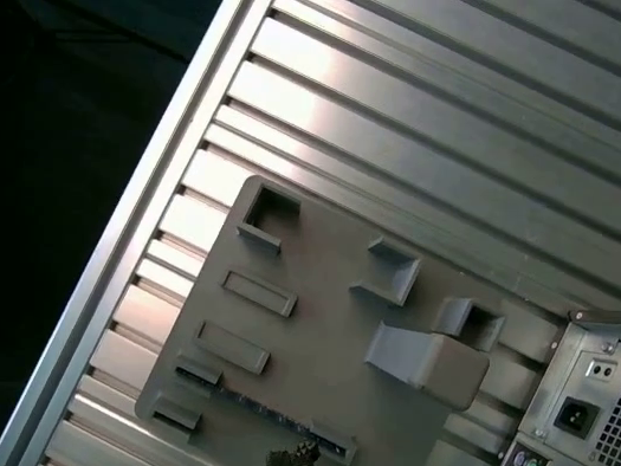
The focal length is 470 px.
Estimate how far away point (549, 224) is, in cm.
35.9
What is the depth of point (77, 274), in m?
1.17
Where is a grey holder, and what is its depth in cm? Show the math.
Pixel: (433, 363)
Endpoints: (414, 387), (440, 335)
Span in pixels = √((440 − 414)² + (387 − 335)²) = 58 px
True span ≈ 2.7 cm
Distance from the camera = focal length × true span ÷ span in pixels = 470 × 2.7 ÷ 58 = 21.9 cm
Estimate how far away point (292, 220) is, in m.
0.36
